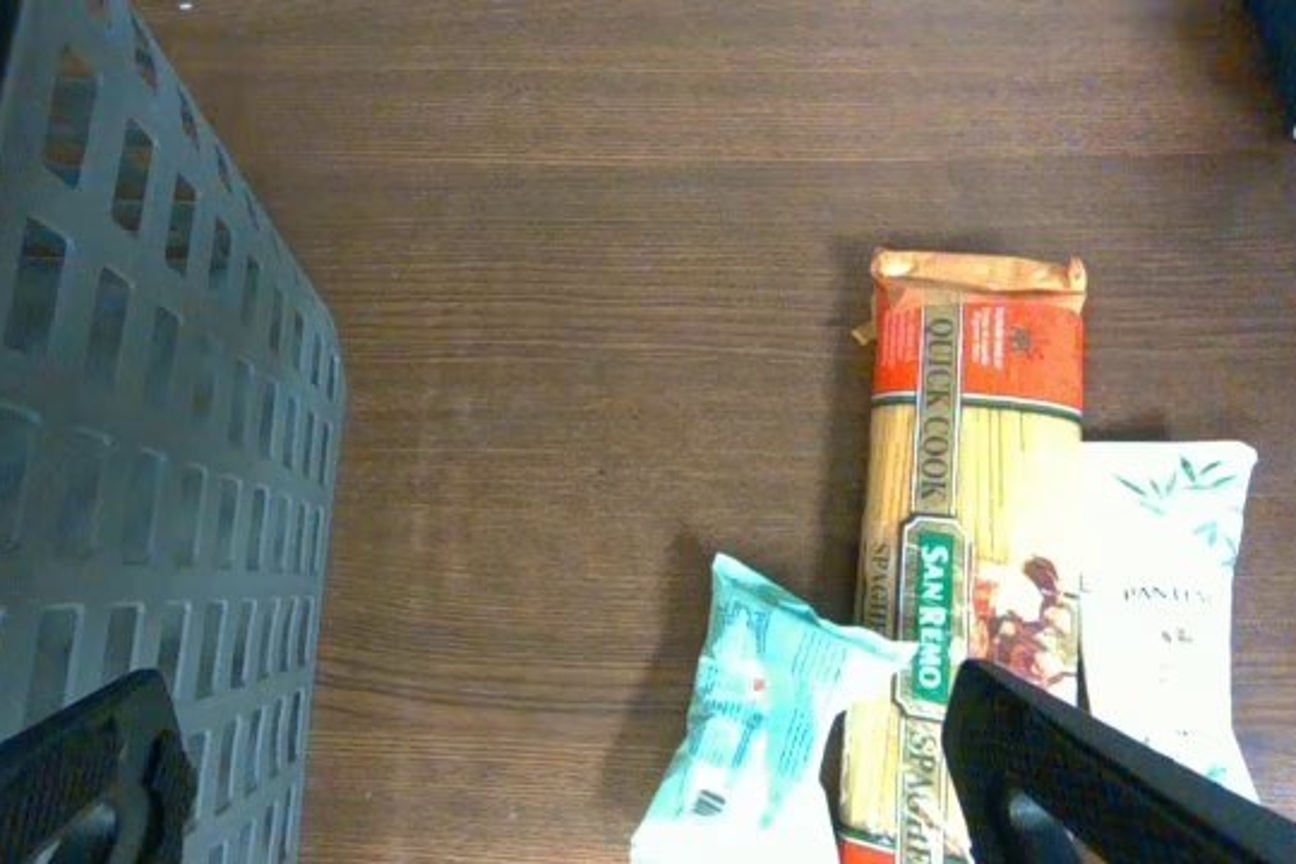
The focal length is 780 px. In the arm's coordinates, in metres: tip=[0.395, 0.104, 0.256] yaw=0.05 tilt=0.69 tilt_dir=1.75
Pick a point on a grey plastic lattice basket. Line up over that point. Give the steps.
Grey plastic lattice basket: pixel (92, 548)
Spot straight below the gripper: (625, 643)
Offset right in the picture ≈ -0.106 m
Offset up in the picture ≈ 0.023 m
Picture right, in the arm's axes = (cos(yaw), sin(yaw)) = (cos(0.05), sin(0.05)) = (0.999, 0.050)
Picture up, in the arm's axes = (-sin(yaw), cos(yaw)) = (-0.050, 0.999)
Move = offset right × picture right + offset up × picture up = -0.106 × (0.999, 0.050) + 0.023 × (-0.050, 0.999) = (-0.107, 0.018) m
Goal = tip + move = (0.395, 0.104) + (-0.107, 0.018) = (0.288, 0.122) m
Length of the move = √((-0.107)² + 0.018²) = 0.109 m
Lined up to begin with (within 0.02 m)? 0.109 ≥ 0.02, so no
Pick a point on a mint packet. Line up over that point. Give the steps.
Mint packet: pixel (790, 663)
Spot straight below the gripper: (625, 643)
Offset right in the picture ≈ 0.067 m
Offset up in the picture ≈ -0.006 m
Picture right, in the arm's axes = (cos(yaw), sin(yaw)) = (cos(0.05), sin(0.05)) = (0.999, 0.050)
Picture up, in the arm's axes = (-sin(yaw), cos(yaw)) = (-0.050, 0.999)
Move = offset right × picture right + offset up × picture up = 0.067 × (0.999, 0.050) + (-0.006) × (-0.050, 0.999) = (0.067, -0.003) m
Goal = tip + move = (0.395, 0.104) + (0.067, -0.003) = (0.462, 0.101) m
Length of the move = √(0.067² + (-0.003)²) = 0.067 m
Lined up to begin with (within 0.02 m)? 0.067 ≥ 0.02, so no
